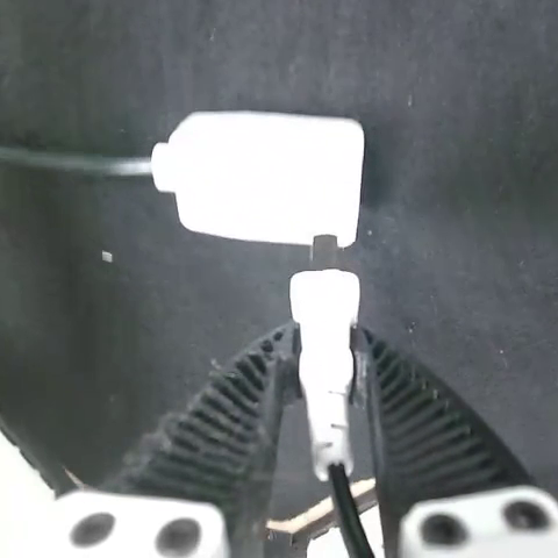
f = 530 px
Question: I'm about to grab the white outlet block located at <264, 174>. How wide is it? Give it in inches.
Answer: 1.4in.

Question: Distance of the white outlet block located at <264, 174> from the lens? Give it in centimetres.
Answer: 13.8cm.

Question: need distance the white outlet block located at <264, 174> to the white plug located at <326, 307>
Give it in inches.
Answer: 1.6in.

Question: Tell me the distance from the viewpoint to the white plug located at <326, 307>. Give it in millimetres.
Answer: 123mm.

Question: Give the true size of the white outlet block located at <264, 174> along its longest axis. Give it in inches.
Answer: 2.3in.

